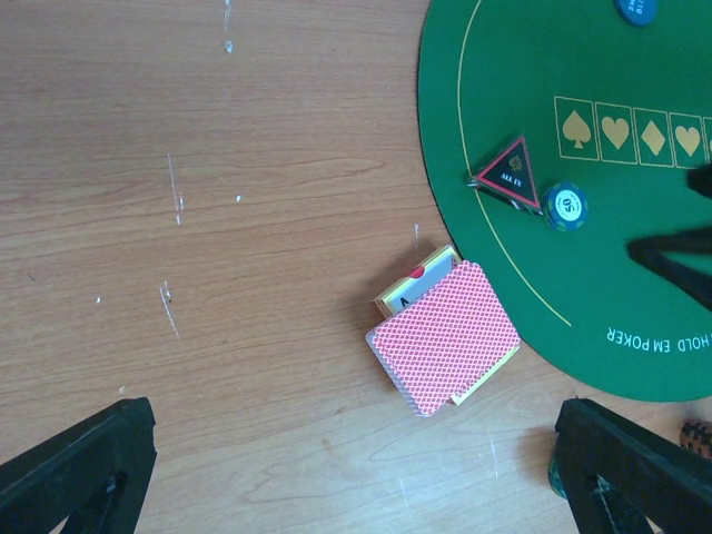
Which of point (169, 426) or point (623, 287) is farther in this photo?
point (623, 287)

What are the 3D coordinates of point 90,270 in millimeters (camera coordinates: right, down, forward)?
(-155, 1, 256)

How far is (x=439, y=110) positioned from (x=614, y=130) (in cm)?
17.7

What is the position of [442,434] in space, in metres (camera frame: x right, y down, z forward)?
(0.065, 0.118, 0.309)

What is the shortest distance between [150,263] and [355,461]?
0.602 ft

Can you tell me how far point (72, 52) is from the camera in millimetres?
266

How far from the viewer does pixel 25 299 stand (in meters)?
0.244

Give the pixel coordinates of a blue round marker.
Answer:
(636, 9)

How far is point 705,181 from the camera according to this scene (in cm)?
27.9

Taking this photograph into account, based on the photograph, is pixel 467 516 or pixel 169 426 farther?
pixel 467 516

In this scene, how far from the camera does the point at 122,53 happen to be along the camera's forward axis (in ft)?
0.901

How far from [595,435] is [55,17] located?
13.68 inches

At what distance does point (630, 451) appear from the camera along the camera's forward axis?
0.070m

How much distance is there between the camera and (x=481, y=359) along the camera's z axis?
28.8 centimetres

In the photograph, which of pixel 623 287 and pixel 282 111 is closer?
pixel 282 111

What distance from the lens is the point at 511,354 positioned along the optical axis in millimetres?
310

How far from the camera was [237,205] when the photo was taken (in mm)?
286

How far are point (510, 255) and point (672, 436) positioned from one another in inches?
8.66
